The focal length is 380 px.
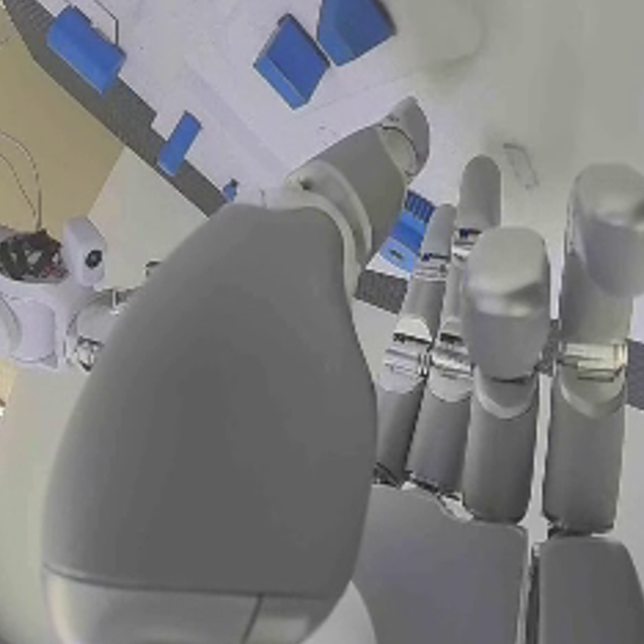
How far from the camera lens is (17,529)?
1.207 metres

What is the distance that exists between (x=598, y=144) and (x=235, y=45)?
0.153 metres

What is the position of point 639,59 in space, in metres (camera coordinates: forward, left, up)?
(0.062, -0.078, 0.049)

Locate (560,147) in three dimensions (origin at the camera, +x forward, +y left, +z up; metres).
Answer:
(0.103, -0.079, 0.045)

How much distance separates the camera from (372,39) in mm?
92

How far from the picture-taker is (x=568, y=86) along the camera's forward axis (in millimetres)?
83

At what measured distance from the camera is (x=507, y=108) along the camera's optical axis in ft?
0.342

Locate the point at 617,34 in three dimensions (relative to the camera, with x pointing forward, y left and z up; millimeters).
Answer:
(61, -70, 52)

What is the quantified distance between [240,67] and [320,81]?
0.069 metres

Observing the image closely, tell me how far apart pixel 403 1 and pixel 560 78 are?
48 millimetres

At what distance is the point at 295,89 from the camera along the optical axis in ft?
0.388

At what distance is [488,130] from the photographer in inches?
4.64

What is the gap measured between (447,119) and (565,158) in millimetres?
45

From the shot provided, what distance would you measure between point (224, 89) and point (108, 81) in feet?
0.419

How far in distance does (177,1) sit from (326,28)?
10.9 centimetres

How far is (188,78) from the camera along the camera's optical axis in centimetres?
20.5

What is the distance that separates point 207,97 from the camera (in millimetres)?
215

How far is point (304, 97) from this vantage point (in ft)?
0.396
